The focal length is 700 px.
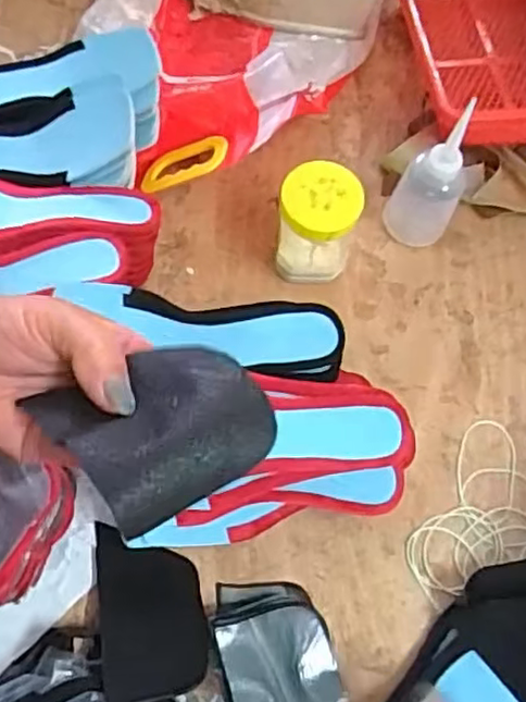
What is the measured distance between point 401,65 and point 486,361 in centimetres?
36.0

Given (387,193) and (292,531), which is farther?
(387,193)

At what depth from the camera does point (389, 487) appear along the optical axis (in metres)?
0.61

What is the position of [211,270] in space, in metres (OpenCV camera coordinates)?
(-0.052, -0.081, 0.697)

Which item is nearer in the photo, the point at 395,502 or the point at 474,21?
the point at 395,502

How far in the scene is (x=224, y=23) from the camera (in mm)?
788

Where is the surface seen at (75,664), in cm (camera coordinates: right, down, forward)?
(-14.1, 23.4, 54.3)

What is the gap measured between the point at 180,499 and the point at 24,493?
319mm

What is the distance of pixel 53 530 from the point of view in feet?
1.86

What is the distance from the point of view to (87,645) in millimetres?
557

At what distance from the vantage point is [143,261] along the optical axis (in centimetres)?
64.4

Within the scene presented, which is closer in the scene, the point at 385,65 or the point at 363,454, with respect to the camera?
the point at 363,454

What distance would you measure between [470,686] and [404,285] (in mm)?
353

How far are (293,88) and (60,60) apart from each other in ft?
0.77

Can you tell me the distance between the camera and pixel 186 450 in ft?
0.91

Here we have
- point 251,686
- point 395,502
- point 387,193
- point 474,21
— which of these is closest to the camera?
point 251,686

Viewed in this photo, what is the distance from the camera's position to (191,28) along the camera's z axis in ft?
2.60

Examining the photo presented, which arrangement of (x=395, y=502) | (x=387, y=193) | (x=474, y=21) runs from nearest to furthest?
(x=395, y=502) < (x=387, y=193) < (x=474, y=21)

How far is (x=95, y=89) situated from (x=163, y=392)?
448 mm

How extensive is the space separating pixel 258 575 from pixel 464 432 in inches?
8.92

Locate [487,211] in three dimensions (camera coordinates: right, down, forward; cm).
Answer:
(23.3, -14.5, 71.9)

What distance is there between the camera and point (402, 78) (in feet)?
2.59

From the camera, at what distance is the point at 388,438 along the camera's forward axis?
1.897 ft
